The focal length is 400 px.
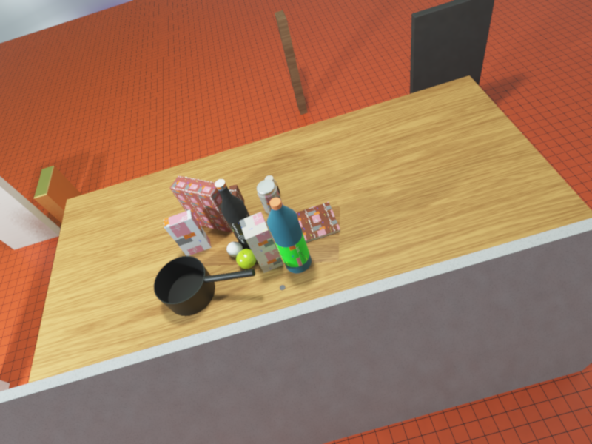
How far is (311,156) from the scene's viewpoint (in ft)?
5.209

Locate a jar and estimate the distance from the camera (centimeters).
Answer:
[267, 193], 135.8 centimeters

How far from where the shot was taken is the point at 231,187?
1.443 metres

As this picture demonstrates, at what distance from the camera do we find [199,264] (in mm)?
1311

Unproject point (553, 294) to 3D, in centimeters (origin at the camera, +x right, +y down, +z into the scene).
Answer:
(54.4, 15.4, 84.1)

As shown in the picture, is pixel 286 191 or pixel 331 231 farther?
pixel 286 191

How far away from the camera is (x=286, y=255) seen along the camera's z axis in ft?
3.941

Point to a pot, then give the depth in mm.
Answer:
(187,282), 1344 mm

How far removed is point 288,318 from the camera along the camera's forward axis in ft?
2.184

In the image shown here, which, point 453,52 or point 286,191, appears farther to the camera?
point 453,52

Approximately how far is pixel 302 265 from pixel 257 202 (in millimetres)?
367

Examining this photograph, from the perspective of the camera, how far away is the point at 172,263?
130.5 cm

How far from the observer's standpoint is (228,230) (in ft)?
4.700

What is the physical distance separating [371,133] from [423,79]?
2.308ft

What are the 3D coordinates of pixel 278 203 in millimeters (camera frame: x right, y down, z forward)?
(-46, -50, 1059)

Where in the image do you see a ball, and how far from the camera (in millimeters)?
[234, 249], 1332 millimeters

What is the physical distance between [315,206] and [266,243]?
0.967ft

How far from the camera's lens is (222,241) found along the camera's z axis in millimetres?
1423

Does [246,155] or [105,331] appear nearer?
[105,331]

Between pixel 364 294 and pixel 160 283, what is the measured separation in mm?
836

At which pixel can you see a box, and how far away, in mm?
(187,233), 1327 mm
